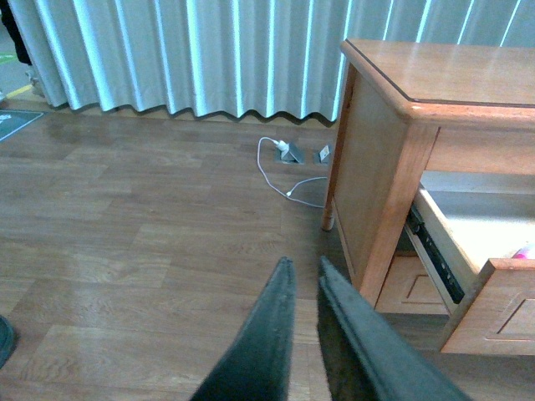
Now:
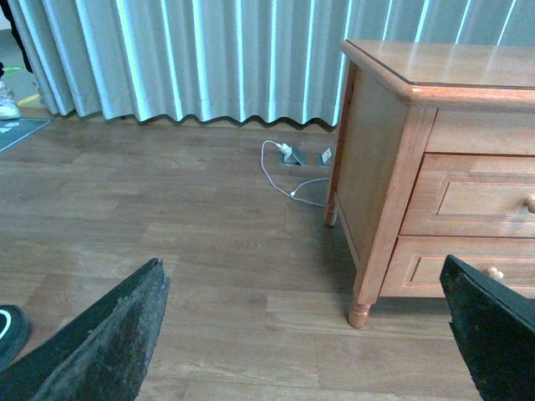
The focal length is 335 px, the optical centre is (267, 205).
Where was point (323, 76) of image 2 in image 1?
[322, 71]
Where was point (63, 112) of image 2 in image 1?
[56, 104]
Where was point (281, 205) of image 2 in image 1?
[276, 206]
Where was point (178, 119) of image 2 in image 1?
[173, 113]
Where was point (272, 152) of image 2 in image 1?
[269, 149]
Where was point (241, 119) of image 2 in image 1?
[237, 114]
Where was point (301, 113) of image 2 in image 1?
[299, 107]
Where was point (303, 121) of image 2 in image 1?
[301, 116]
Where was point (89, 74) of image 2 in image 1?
[82, 66]
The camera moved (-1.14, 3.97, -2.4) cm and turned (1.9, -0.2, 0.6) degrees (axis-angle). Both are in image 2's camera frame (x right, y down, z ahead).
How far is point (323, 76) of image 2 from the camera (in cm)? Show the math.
Match in image 1: (322, 71)
Lens distortion: small
Without the rotation = (322, 71) rotated by (-1.9, 0.2, -0.6) degrees = (321, 83)
Shift in y = 83 - 76 = 7 px, too small to triangulate
Estimated depth ≈ 158.3 cm
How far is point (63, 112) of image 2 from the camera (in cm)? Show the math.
Match in image 1: (56, 104)
Lens distortion: small
Without the rotation = (56, 104) rotated by (-1.9, 0.2, -0.6) degrees = (59, 118)
Shift in y = 118 - 112 = 6 px, too small to triangulate
Estimated depth ≈ 169.2 cm
